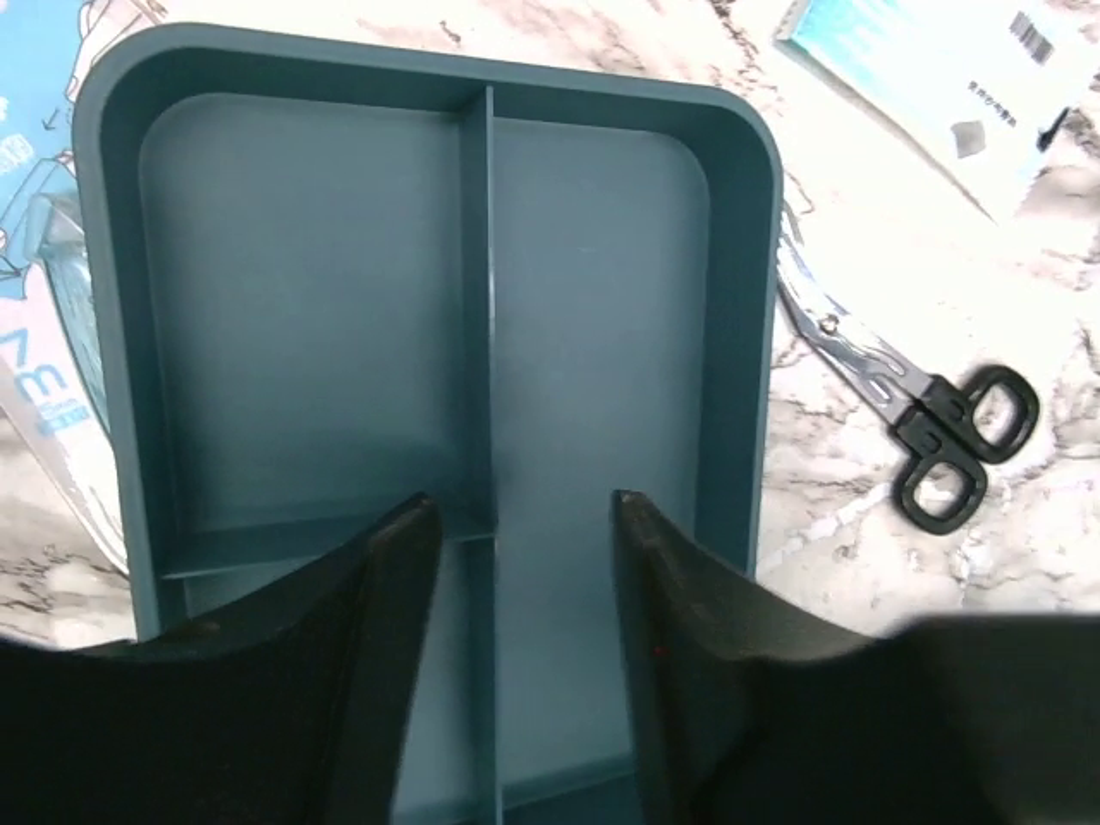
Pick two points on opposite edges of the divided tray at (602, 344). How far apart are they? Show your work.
Real size ≈ 15.6 cm
Edge pixels: (108, 409), (759, 459)
Size in the image = √((759 - 108)² + (459 - 409)²) = 653 px
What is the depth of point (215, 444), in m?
0.161
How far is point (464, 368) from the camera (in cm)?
17.9
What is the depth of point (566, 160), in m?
0.179
